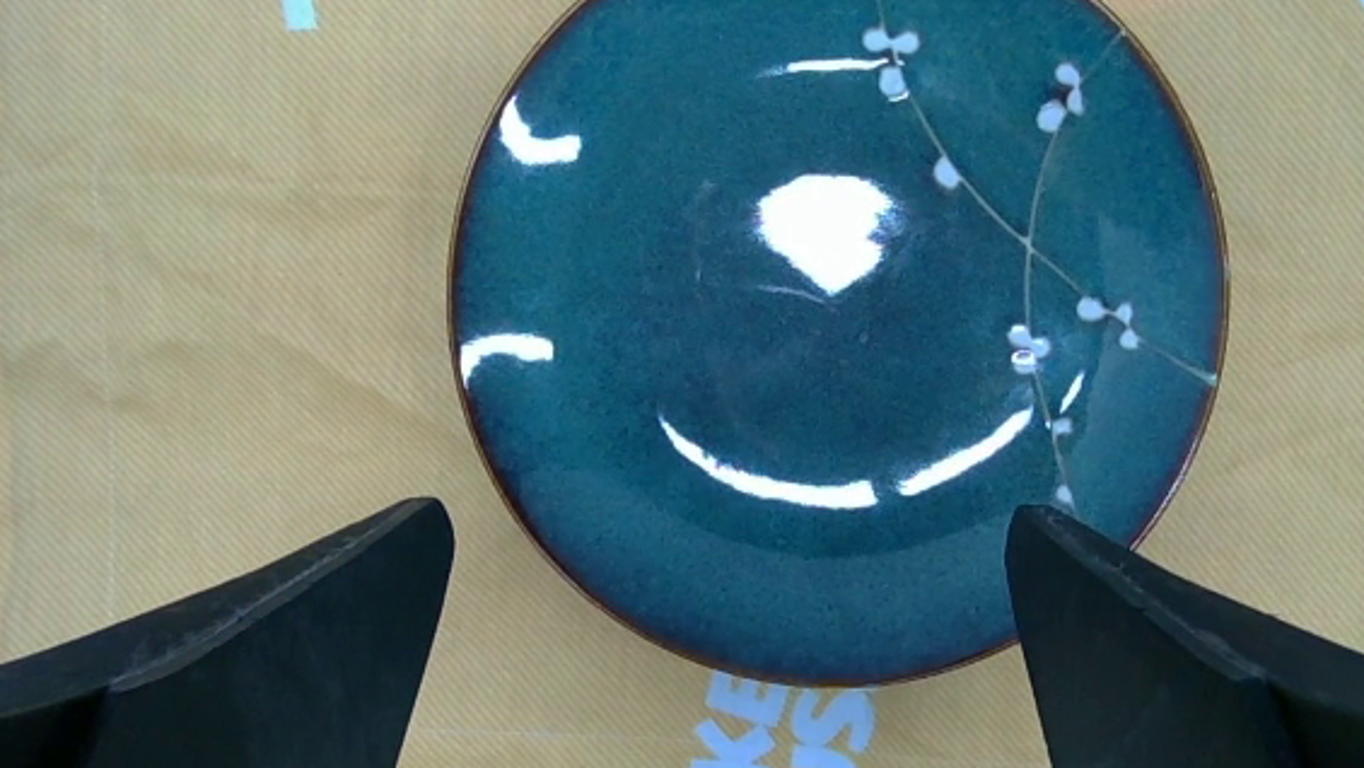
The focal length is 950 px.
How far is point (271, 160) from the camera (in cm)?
27.6
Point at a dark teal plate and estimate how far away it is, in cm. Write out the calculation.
Pixel: (776, 361)
Opposite edges: (531, 533), (1138, 47)
Span in pixels = √((1138 - 531)² + (533 - 47)²) = 778 px
Physical span ≈ 21.1 cm
Distance = focal length × physical span / span in pixels = 950 × 21.1 / 778 = 25.8 cm
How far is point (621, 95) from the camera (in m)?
0.259
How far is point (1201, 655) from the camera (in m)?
0.085
